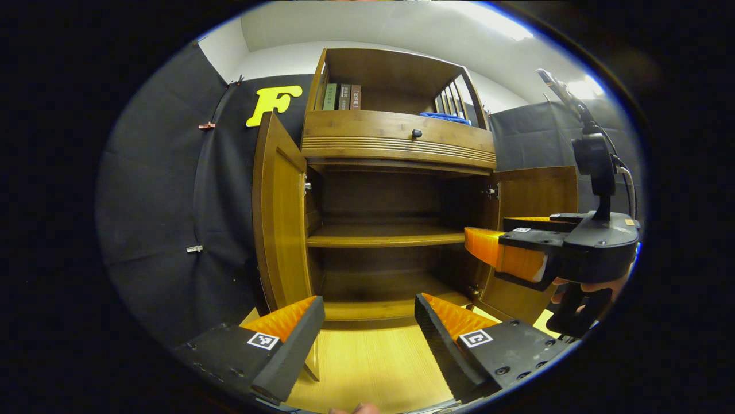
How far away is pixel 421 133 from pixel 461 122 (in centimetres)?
22.7

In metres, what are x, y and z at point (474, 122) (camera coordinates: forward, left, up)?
(0.960, -0.733, 0.681)

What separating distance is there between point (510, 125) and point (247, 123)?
164.3 centimetres

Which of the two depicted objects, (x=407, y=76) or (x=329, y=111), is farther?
(x=407, y=76)

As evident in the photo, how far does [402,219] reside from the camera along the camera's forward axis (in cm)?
77.7

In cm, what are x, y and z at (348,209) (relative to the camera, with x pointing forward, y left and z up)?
(75.4, 7.8, 0.6)

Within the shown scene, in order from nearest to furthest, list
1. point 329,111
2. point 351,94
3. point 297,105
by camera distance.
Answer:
point 329,111, point 351,94, point 297,105

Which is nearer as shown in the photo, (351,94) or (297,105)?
(351,94)

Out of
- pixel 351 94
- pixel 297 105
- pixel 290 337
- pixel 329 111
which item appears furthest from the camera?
pixel 297 105

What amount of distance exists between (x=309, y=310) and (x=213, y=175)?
977 millimetres

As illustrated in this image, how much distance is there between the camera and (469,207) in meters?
0.571

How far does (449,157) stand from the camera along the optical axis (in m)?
0.420

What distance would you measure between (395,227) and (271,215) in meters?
0.511

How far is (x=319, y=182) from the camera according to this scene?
2.093 ft

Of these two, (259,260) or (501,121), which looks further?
(501,121)

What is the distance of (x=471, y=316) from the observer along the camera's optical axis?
0.291 feet

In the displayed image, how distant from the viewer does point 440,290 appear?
0.641 metres

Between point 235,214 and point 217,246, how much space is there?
0.236m

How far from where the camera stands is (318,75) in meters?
0.419

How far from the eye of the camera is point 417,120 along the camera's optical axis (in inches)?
16.17

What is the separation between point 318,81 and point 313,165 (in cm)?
33.7

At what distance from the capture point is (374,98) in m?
0.747

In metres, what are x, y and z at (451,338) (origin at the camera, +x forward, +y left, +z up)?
(0.069, -0.046, -0.080)
